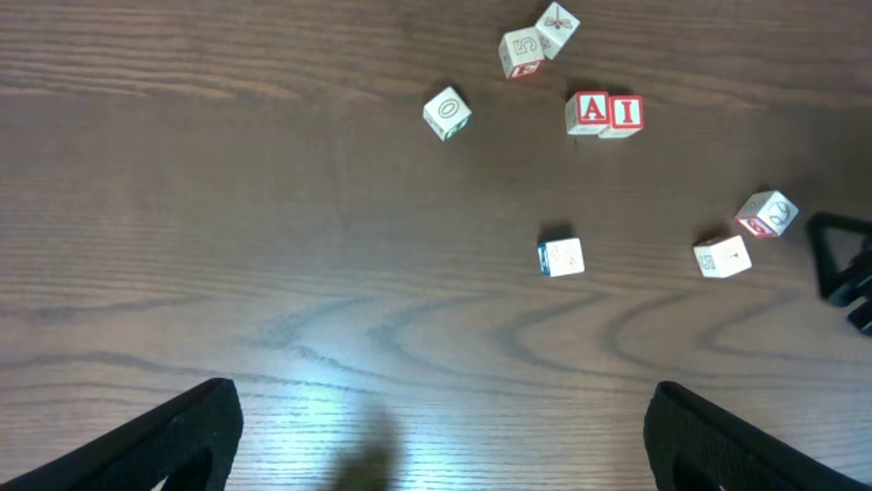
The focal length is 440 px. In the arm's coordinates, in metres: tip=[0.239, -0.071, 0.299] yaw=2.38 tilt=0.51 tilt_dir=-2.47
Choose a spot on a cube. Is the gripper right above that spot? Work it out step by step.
Cube: at (767, 213)
Spot straight below the gripper: (410, 300)
Gap right in the image ≈ 0.320 m
Gap up in the image ≈ 0.083 m
Image right, in the arm's axes = (cos(yaw), sin(yaw)) = (cos(2.38), sin(2.38)) = (-0.724, 0.690)
Image up, in the arm's axes = (-sin(yaw), cos(yaw)) = (-0.690, -0.724)
Move = gap right × image right + gap up × image up = 0.320 × (-0.724, 0.690) + 0.083 × (-0.690, -0.724) = (-0.289, 0.161) m
Goal = tip + move = (0.239, -0.071) + (-0.289, 0.161) = (-0.050, 0.090) m
Distance to move = √((-0.289)² + 0.161²) = 0.331 m
Lined up (within 0.02 m)? 0.331 ≥ 0.02, so no
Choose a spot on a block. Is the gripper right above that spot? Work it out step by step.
Block: at (446, 111)
Spot straight below the gripper: (410, 300)
Gap right in the image ≈ 0.027 m
Gap up in the image ≈ 0.165 m
Image right, in the arm's axes = (cos(yaw), sin(yaw)) = (cos(2.38), sin(2.38)) = (-0.724, 0.690)
Image up, in the arm's axes = (-sin(yaw), cos(yaw)) = (-0.690, -0.724)
Move = gap right × image right + gap up × image up = 0.027 × (-0.724, 0.690) + 0.165 × (-0.690, -0.724) = (-0.133, -0.101) m
Goal = tip + move = (0.239, -0.071) + (-0.133, -0.101) = (0.106, -0.172) m
Distance to move = √((-0.133)² + (-0.101)²) = 0.167 m
Lined up (within 0.02 m)? 0.167 ≥ 0.02, so no
